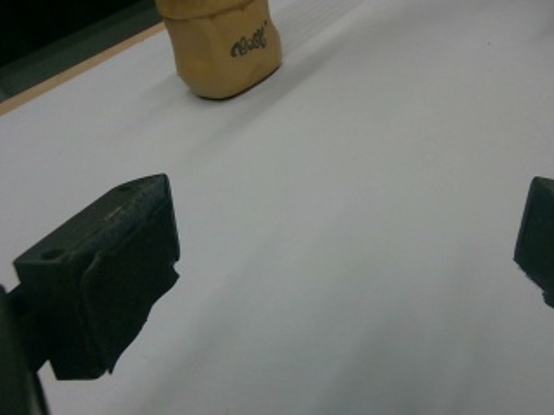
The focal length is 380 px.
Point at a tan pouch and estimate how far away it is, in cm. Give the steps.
Position in the image: (224, 37)
Opposite edges: (173, 49), (279, 49)
Apparent span = 279 - 173 = 106 px
Real span ~ 7.8 cm
Depth = focal length * real span / apparent span = 380 * 7.8 / 106 = 28.0 cm
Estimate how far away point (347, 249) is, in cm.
17.1
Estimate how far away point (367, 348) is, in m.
0.14
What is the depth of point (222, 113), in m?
0.28
